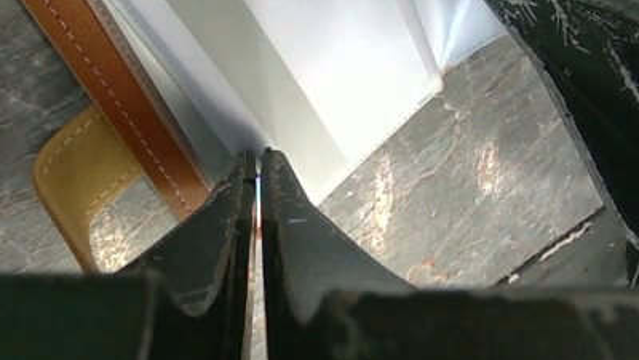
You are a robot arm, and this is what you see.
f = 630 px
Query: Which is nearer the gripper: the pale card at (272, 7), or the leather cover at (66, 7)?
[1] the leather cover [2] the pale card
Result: 2
